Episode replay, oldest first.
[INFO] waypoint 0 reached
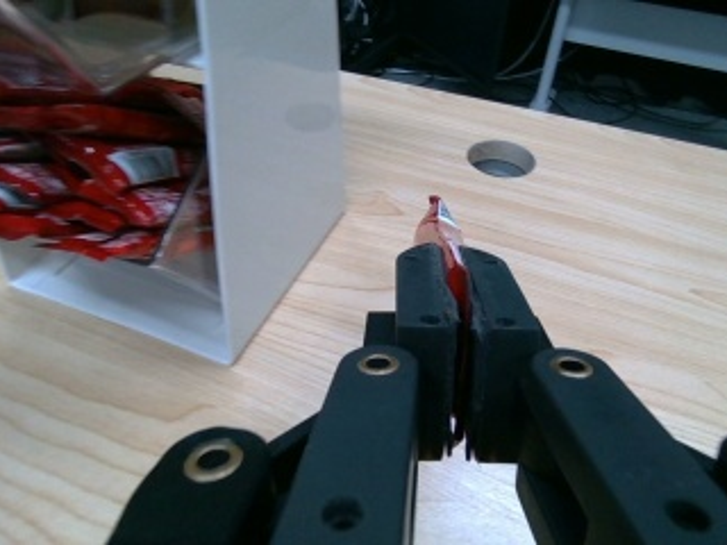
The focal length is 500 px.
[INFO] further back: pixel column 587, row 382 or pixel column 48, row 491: pixel column 48, row 491
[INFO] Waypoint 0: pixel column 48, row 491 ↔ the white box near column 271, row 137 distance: 0.162 m
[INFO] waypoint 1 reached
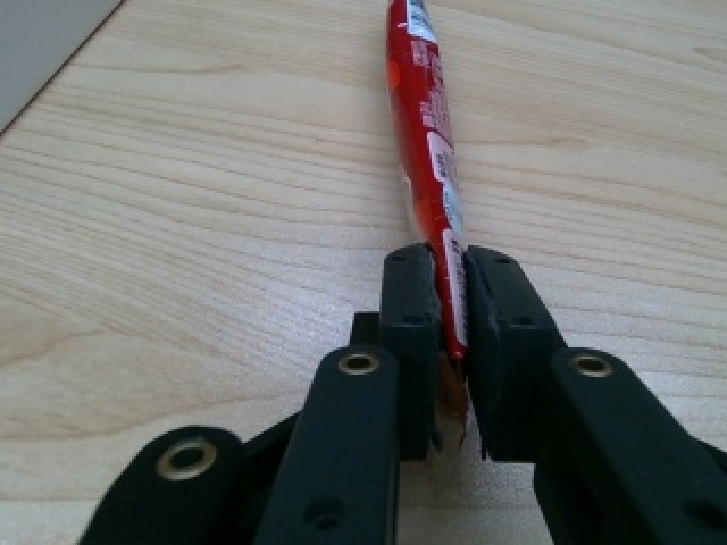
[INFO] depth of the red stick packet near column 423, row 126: 0.117 m
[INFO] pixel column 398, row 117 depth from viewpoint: 0.127 m
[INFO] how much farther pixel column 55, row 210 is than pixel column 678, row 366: 0.024 m
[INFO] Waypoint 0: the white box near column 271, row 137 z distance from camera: 0.211 m
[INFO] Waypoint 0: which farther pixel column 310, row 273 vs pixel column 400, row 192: pixel column 400, row 192
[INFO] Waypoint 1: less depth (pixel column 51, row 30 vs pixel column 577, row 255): pixel column 577, row 255
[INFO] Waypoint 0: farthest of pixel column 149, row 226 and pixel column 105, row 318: pixel column 105, row 318
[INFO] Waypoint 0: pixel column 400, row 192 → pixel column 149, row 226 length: 0.186 m
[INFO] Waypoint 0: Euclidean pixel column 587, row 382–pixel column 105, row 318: 0.247 m
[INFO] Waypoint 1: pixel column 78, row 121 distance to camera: 0.154 m
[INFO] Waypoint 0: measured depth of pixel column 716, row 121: 1.679 m
